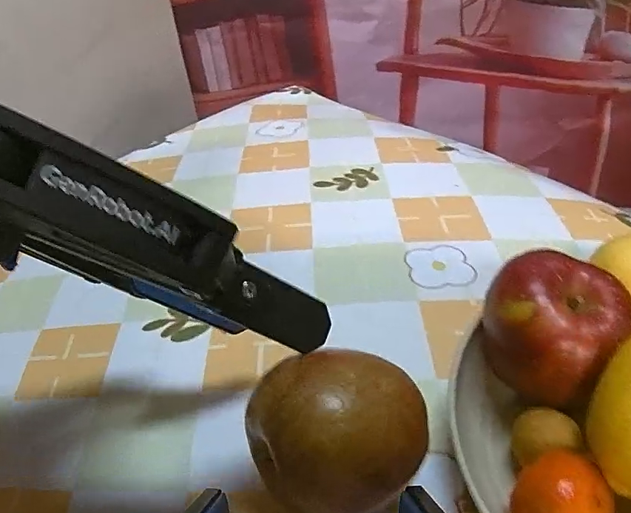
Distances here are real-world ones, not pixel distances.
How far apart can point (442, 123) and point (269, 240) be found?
21.66 inches

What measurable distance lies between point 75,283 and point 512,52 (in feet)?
2.193

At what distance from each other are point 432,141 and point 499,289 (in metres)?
0.277

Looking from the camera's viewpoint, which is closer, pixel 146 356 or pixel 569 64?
pixel 146 356

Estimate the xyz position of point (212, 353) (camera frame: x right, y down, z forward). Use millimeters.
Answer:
(-51, 47, 269)

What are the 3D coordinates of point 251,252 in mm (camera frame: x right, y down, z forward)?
(-38, -3, 335)

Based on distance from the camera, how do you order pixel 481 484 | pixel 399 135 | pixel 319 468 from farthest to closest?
pixel 399 135, pixel 481 484, pixel 319 468

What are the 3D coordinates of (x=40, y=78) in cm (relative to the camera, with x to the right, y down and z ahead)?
(-58.7, -41.4, 106.1)

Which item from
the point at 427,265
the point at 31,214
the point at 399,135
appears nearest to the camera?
the point at 31,214

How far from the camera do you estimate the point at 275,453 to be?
0.133 meters

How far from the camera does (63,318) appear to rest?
30.6 cm

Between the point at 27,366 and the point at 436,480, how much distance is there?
22.7 centimetres

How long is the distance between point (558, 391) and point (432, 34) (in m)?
0.661

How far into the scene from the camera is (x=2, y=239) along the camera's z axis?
137 millimetres

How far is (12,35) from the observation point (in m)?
0.996

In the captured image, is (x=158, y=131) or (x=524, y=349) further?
(x=158, y=131)

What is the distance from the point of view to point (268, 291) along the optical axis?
163 mm

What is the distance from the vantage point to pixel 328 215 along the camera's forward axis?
362mm

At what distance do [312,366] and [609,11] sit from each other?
78.7 cm

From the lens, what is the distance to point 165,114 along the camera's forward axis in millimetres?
1113

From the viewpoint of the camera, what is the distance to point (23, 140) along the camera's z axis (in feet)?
0.339

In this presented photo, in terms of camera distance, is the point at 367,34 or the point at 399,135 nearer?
the point at 399,135

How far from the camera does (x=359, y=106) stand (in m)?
0.794
